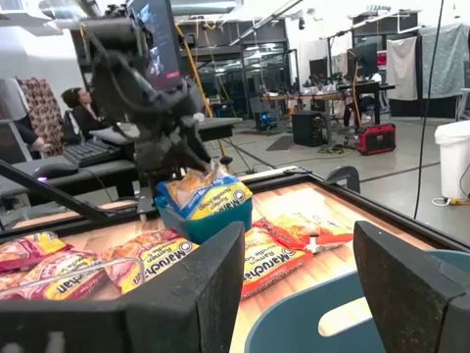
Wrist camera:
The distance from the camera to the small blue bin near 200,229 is 51.2 cm.
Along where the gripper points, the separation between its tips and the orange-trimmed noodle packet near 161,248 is 30.1 cm.
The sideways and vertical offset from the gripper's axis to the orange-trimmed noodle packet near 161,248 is 17.6 cm to the left and 20.3 cm down.
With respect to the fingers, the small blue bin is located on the left.
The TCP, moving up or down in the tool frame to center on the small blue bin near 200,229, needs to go 20.2 cm down.
